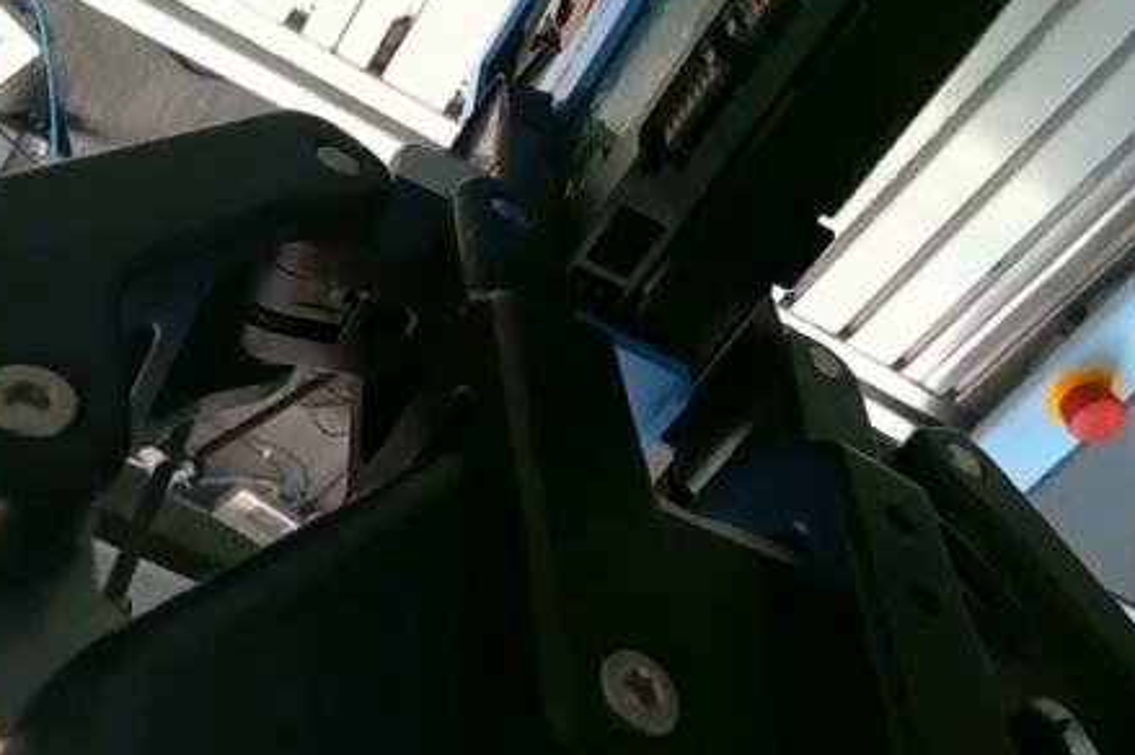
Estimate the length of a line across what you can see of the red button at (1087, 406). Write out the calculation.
True size ≈ 3.2 cm
Opposite edges: (1072, 388), (1114, 437)
Size in the image = sqrt((1114 - 1072)^2 + (437 - 388)^2) = 65 px
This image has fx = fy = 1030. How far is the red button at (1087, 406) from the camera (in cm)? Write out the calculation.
Distance from the camera = focal length * true size / size in the image = 1030 * 3.2 / 65 = 50.7 cm
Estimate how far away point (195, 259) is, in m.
0.09
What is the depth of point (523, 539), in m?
0.07
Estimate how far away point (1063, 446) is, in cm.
53.2
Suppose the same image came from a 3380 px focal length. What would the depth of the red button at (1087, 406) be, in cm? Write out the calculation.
Distance from the camera = focal length * true size / size in the image = 3380 * 3.2 / 65 = 166.4 cm
